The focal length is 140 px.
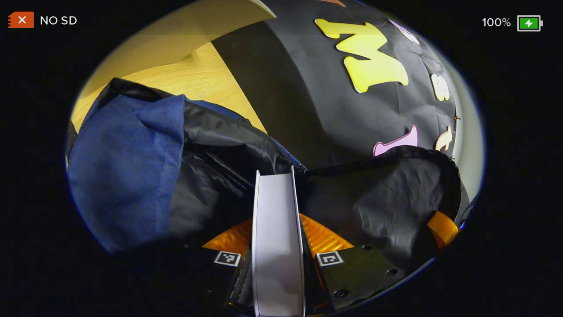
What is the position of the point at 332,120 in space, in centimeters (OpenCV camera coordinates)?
(16.0, -13.8, 39.3)

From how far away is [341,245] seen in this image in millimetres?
82

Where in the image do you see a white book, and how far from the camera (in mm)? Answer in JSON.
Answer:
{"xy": [275, 211], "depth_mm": 121}

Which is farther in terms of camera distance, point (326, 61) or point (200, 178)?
point (326, 61)

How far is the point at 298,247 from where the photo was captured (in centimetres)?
9.5

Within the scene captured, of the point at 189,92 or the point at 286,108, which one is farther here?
the point at 286,108

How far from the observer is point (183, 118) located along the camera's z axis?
3.74 inches

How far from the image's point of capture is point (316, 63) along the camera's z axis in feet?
0.90

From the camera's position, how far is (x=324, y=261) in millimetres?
59

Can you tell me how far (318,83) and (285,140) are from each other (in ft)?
0.77

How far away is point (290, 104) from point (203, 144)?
0.32m

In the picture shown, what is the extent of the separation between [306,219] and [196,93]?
0.25m

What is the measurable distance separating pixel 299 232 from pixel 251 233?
0.142 ft

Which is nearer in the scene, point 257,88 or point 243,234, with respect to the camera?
point 243,234

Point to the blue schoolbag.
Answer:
(127, 163)

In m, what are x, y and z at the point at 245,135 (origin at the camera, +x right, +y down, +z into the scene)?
(-0.034, -0.028, 0.131)

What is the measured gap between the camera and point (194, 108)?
106mm

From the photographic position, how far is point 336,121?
0.39 meters

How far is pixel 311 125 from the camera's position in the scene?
41.1cm
